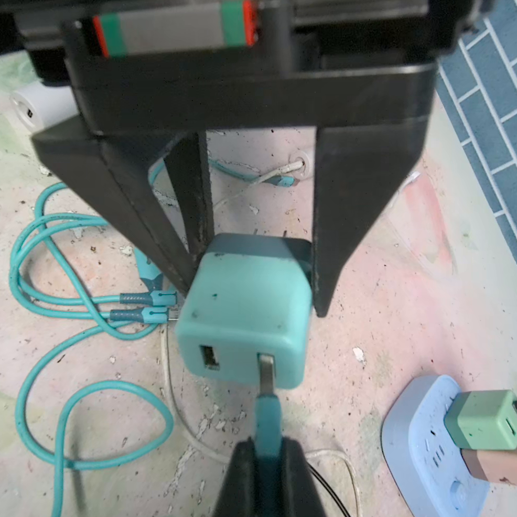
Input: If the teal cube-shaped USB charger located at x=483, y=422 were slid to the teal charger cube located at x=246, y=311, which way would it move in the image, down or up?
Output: Up
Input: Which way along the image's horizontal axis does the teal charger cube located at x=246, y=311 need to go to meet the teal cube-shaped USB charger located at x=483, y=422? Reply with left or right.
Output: Right
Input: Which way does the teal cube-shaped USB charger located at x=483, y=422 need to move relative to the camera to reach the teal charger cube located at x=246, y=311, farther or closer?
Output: Closer
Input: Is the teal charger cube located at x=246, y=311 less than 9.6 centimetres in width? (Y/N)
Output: Y
